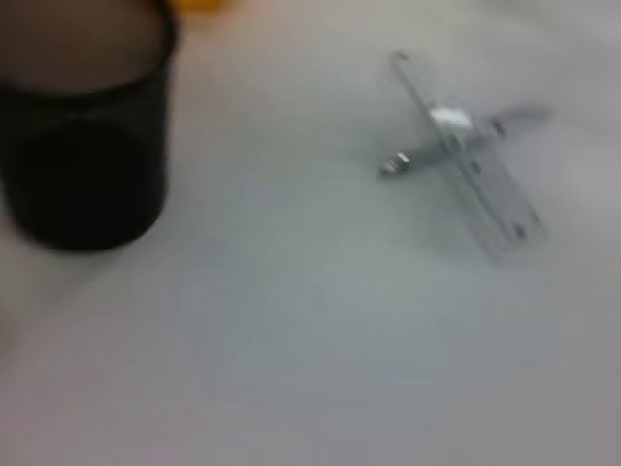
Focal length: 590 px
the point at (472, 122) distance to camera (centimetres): 39.7
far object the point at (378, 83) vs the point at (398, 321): point at (378, 83)
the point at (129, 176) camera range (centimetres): 26.1
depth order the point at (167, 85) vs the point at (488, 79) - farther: point at (488, 79)
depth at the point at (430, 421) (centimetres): 27.5
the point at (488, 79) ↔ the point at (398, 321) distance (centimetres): 21.8
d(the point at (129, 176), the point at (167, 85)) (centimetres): 4.9
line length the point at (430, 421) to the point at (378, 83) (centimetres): 22.4
